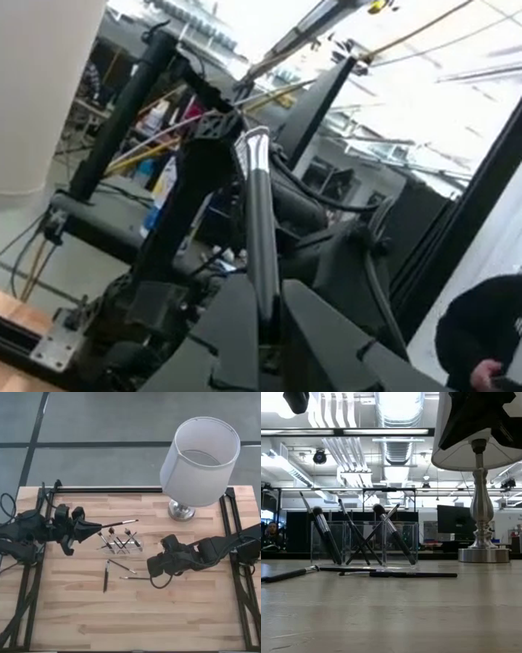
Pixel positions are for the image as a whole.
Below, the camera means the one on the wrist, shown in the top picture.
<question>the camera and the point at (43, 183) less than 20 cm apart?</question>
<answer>Nope.</answer>
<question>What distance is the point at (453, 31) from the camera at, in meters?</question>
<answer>3.989 m.</answer>
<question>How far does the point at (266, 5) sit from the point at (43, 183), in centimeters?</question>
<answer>438.2 cm.</answer>
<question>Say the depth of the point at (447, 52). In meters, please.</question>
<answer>4.247 m.</answer>
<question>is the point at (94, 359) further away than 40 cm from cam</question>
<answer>Yep.</answer>
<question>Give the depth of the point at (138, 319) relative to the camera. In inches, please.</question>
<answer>12.7 in.</answer>
